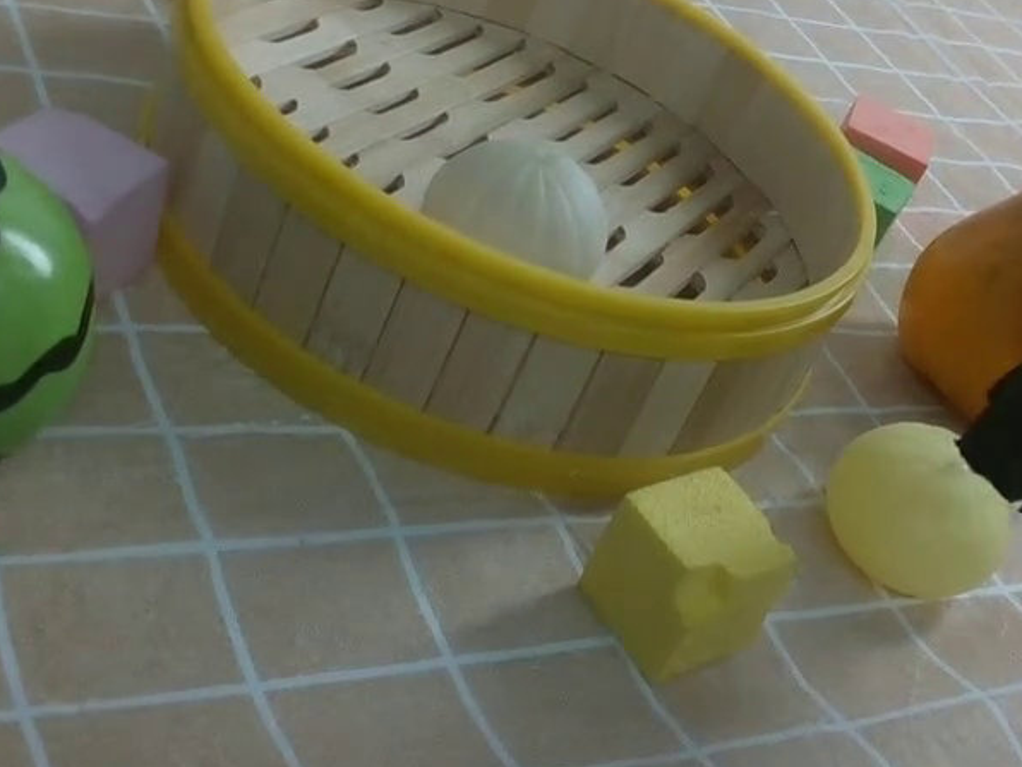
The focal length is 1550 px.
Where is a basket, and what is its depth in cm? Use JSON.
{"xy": [405, 28], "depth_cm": 54.7}
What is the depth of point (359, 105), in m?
0.493
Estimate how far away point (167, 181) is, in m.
0.417
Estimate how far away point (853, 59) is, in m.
0.779
